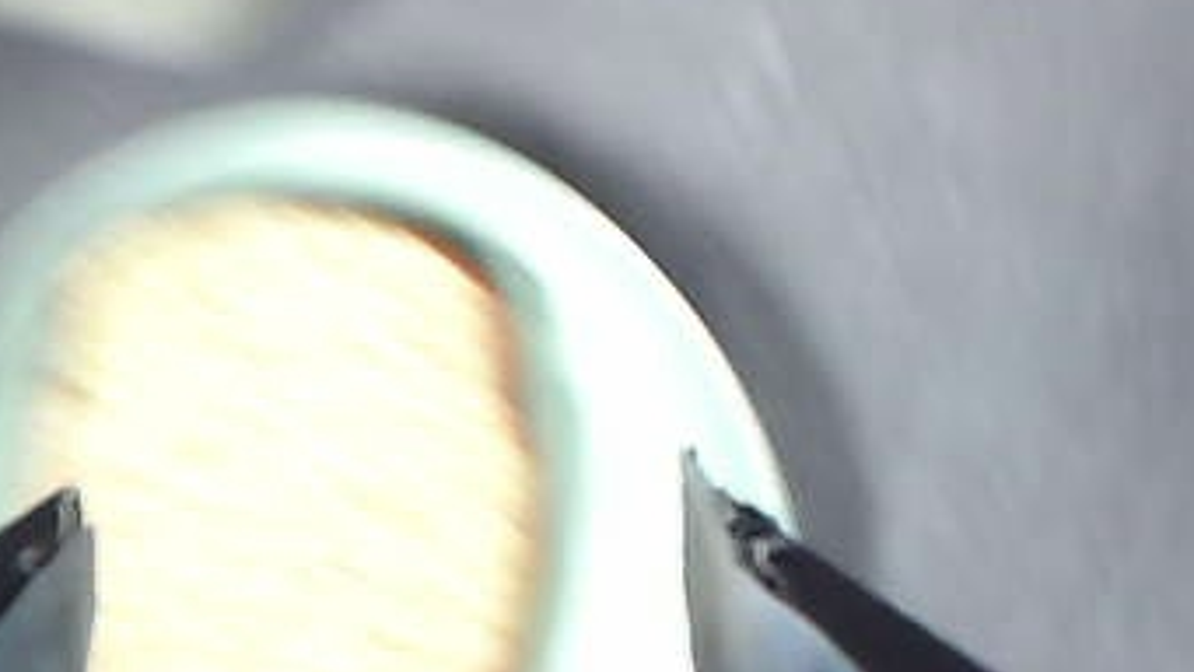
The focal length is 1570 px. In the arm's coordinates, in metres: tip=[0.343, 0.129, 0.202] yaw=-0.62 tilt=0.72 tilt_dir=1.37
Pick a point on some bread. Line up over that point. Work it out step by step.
Bread: at (278, 407)
Spot straight below the gripper: (715, 611)
Error right in the image ≈ -0.084 m
Error up in the image ≈ 0.040 m
Image right, in the arm's axes = (cos(yaw), sin(yaw)) = (cos(-0.62), sin(-0.62)) = (0.814, -0.581)
Image up, in the arm's axes = (-sin(yaw), cos(yaw)) = (0.581, 0.814)
Move = error right * image right + error up * image up = -0.084 * (0.814, -0.581) + 0.040 * (0.581, 0.814) = (-0.045, 0.081) m
Goal = tip + move = (0.343, 0.129) + (-0.045, 0.081) = (0.298, 0.210) m
Distance to move = sqrt((-0.045)^2 + 0.081^2) = 0.093 m
Already lined up (within 0.02 m)? 0.093 >= 0.02, so no
